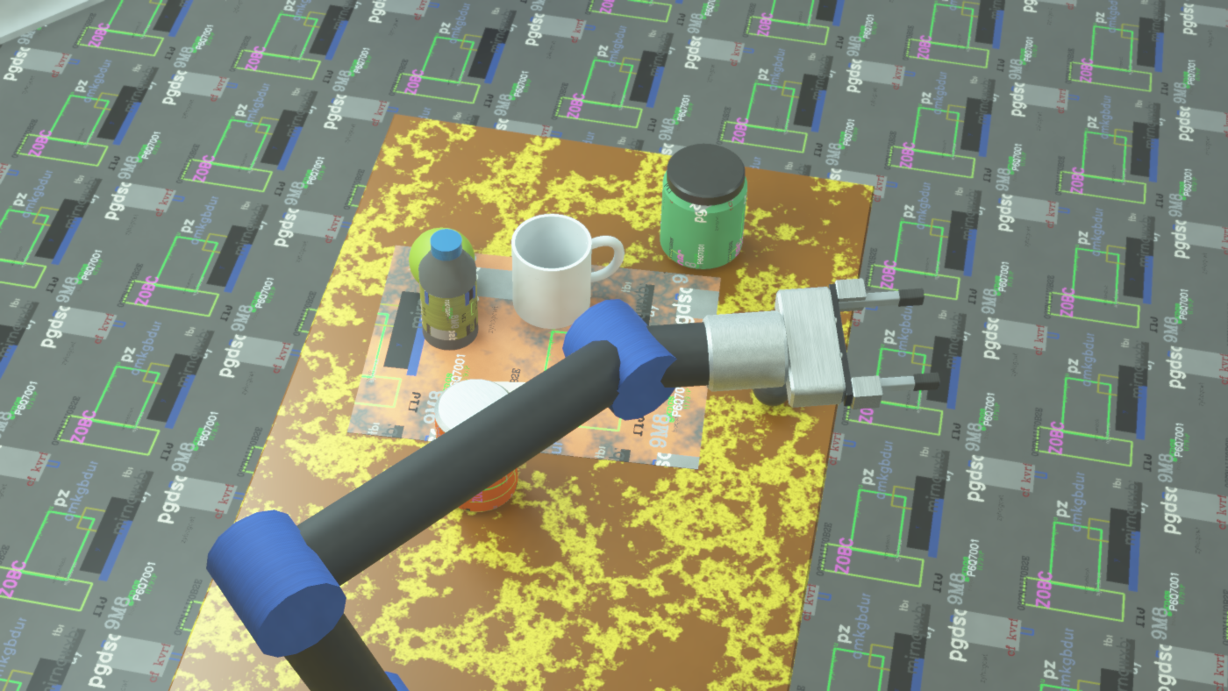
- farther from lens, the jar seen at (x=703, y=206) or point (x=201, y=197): Point (x=201, y=197)
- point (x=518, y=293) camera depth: 2.20 m
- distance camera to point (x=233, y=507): 3.15 m
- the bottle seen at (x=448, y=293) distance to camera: 2.13 m
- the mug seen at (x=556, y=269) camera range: 2.15 m
